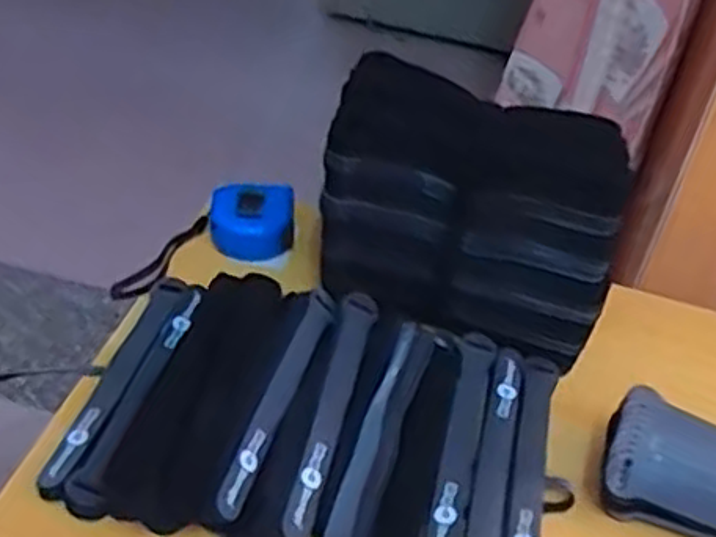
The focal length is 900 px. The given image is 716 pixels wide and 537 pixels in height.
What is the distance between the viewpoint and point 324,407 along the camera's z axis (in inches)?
22.97

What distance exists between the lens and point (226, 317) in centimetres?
60.5

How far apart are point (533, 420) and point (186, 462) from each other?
0.237m

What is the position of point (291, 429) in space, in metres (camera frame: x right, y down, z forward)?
(-0.042, 0.102, 0.570)

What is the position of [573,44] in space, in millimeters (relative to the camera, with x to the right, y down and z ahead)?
(224, -232, 937)

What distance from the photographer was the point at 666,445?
0.567 m

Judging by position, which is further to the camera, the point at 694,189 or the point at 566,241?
the point at 694,189

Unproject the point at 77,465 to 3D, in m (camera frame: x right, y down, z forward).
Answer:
(-0.173, 0.121, 0.557)

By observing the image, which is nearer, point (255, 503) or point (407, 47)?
point (255, 503)

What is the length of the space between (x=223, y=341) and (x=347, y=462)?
0.374 ft

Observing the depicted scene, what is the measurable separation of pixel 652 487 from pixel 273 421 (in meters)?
0.239

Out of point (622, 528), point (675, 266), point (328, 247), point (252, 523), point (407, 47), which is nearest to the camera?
point (252, 523)

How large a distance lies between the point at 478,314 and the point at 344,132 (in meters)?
0.163

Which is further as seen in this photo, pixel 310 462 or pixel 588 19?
pixel 588 19

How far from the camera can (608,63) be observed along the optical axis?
2.855 feet

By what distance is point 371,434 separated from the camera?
1.890ft

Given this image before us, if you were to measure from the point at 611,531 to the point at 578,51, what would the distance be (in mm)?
528

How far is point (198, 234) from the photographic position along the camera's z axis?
0.750 metres

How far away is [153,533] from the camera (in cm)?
54.3

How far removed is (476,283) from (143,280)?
0.258m

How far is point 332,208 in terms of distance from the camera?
0.640 m

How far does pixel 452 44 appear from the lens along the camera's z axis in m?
2.071

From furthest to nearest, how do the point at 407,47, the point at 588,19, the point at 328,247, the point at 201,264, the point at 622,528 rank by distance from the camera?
the point at 407,47 > the point at 588,19 > the point at 201,264 > the point at 328,247 > the point at 622,528
